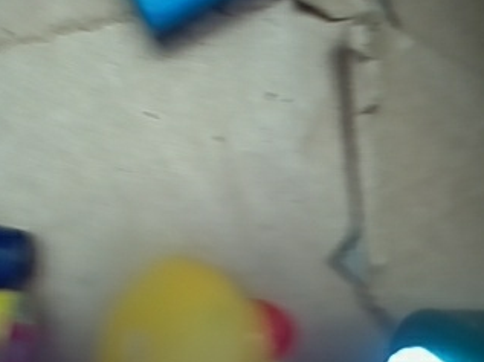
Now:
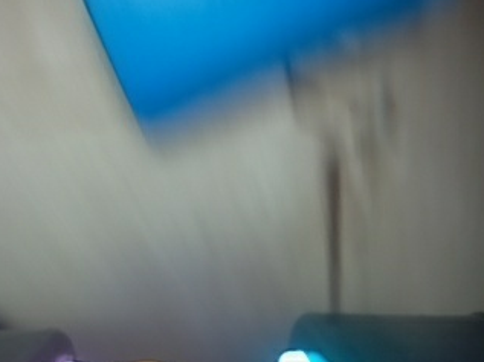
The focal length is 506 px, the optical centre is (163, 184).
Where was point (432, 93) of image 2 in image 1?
[432, 1]
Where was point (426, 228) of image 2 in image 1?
[444, 128]
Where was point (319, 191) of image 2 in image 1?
[339, 105]
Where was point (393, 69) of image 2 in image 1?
out of view
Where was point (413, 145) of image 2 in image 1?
[420, 52]
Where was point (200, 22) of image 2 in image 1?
out of view
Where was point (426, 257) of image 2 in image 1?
[448, 156]
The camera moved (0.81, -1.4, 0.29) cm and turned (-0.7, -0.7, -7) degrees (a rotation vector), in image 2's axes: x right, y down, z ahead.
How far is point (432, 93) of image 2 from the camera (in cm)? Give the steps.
In image 1: (432, 1)
Lens distortion: too large to triangulate
Depth ≈ 9.7 cm
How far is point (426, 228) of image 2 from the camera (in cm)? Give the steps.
In image 1: (444, 128)
Lens distortion: too large to triangulate
Depth ≈ 9.8 cm
